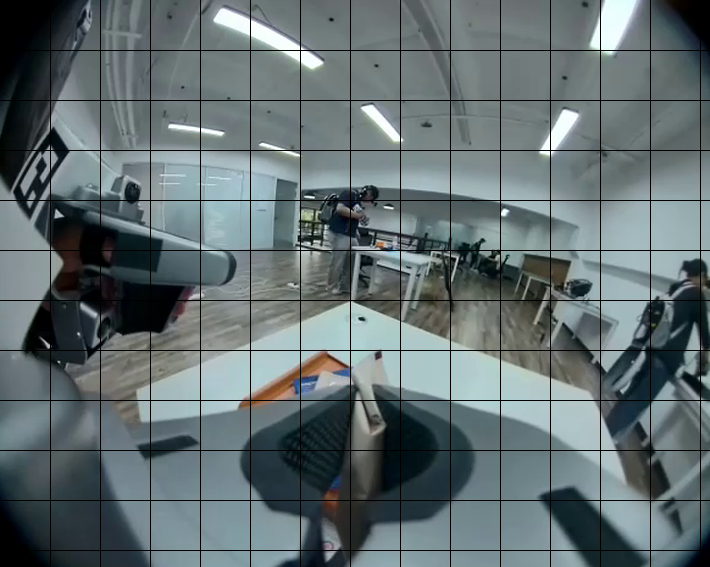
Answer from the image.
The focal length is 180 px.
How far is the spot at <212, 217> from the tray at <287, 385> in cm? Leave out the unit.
572
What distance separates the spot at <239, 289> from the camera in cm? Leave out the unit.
241
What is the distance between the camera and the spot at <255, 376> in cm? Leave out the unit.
28
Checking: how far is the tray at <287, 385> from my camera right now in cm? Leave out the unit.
19
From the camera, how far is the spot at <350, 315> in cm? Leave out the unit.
54
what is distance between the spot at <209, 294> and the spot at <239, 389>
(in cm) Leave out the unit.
257
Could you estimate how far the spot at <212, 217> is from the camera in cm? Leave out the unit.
413
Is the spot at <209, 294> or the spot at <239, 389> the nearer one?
spot at <239, 389>
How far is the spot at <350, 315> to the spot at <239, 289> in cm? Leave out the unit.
248
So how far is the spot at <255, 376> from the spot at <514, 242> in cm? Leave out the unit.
661
